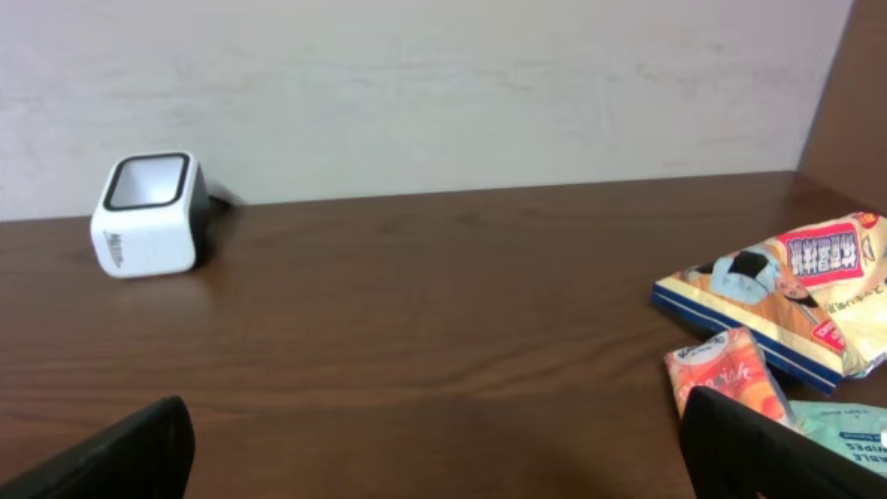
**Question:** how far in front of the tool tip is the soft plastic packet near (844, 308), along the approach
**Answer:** 24.7cm

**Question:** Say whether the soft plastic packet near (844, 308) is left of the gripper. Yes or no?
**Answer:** No

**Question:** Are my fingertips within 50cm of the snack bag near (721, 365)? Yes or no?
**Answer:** Yes

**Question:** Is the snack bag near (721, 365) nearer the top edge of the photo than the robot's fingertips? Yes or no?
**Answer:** Yes

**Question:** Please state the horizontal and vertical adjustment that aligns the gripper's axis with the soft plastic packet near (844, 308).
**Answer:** 31.5cm right, 11.3cm down

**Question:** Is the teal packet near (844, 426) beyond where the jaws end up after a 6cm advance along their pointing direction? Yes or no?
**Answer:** Yes

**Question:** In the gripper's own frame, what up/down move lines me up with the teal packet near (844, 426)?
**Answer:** 12.2cm down

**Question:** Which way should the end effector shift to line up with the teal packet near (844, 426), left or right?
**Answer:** Right

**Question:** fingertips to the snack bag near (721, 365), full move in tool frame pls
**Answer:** 18.2cm right, 11.3cm down, 17.5cm forward

